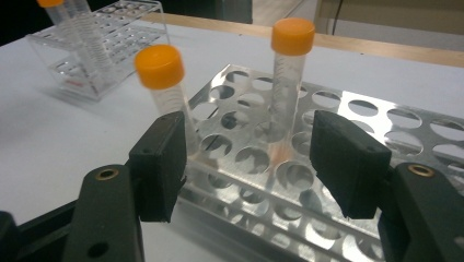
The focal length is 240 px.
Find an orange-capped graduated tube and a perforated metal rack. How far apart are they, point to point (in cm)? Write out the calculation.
Orange-capped graduated tube: at (293, 30), depth ~ 11.3 cm
Perforated metal rack: at (269, 197), depth ~ 11.5 cm
Gap in the image plane ~ 8.1 cm
Depth gap = 11.5 - 11.3 = 0.2 cm
Straight-line distance = sqrt(gap in the image plane**2 + depth gap**2) = sqrt(8.1**2 + 0.2**2) = 8.1 cm
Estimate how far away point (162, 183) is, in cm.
7.3
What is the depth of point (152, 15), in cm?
58.5
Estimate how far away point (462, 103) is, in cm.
26.1
